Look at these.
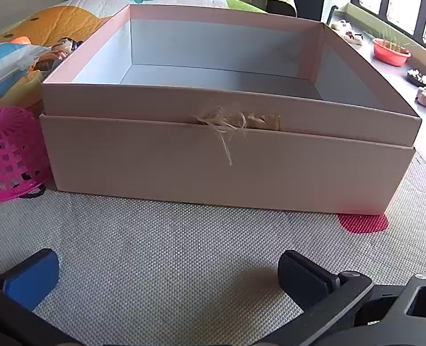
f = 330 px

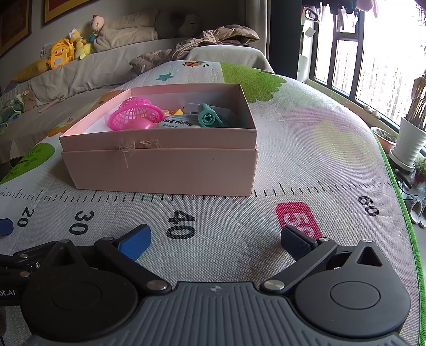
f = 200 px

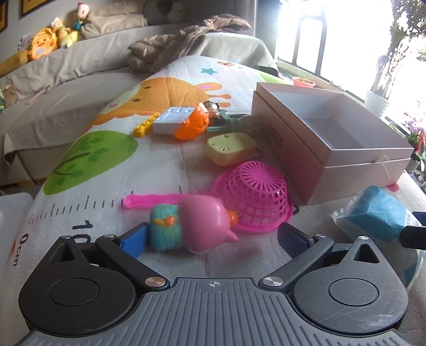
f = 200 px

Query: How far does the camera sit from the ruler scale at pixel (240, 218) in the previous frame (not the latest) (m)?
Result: 0.151 metres
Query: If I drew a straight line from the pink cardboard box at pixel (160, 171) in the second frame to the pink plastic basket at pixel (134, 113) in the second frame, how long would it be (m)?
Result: 0.116 metres
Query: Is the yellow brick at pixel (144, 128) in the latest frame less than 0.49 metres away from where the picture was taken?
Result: yes
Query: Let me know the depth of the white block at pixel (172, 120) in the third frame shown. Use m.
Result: 0.271 metres
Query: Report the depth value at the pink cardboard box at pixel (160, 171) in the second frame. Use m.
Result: 0.152 metres
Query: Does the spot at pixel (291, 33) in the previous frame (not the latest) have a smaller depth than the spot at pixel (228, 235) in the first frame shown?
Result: no
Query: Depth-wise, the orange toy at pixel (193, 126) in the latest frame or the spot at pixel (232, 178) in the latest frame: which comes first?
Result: the spot at pixel (232, 178) in the latest frame
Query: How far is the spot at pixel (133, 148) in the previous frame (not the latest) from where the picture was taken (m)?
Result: 0.141 metres
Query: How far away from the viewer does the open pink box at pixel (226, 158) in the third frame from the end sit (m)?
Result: 0.165 metres
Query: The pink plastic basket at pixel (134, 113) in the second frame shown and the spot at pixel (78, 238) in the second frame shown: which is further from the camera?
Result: the pink plastic basket at pixel (134, 113) in the second frame shown
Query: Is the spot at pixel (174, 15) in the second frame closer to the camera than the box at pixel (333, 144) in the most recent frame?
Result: no
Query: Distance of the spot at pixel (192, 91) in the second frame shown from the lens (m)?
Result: 0.263 metres
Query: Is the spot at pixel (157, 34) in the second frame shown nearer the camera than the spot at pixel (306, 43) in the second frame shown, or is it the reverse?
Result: the spot at pixel (157, 34) in the second frame shown
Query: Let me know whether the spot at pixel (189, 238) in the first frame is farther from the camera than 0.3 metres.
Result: no
